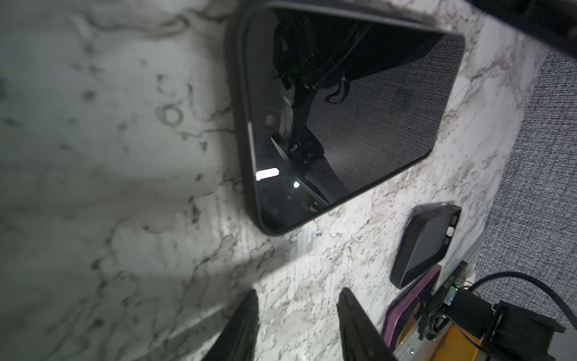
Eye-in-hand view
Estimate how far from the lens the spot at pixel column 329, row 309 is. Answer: 144 mm
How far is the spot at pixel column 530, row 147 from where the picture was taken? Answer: 476 mm
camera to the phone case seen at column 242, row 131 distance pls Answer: 69 mm
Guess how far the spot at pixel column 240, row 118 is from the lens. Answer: 67 mm
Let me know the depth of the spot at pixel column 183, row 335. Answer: 79 mm
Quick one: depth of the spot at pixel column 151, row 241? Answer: 63 mm
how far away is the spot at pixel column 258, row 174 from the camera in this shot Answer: 74 mm
